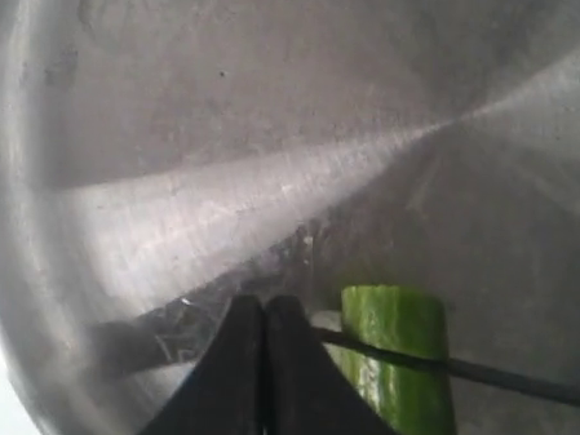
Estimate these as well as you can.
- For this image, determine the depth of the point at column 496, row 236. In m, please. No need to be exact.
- The depth is 0.18 m.
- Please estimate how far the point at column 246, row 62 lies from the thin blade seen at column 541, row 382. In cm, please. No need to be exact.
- Looks like 12 cm.
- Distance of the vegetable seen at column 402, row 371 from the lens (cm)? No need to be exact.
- 15 cm.
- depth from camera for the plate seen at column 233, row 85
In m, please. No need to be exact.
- About 0.17 m.
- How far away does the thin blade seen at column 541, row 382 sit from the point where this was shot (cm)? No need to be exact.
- I'd say 18 cm.
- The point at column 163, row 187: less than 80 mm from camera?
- No.
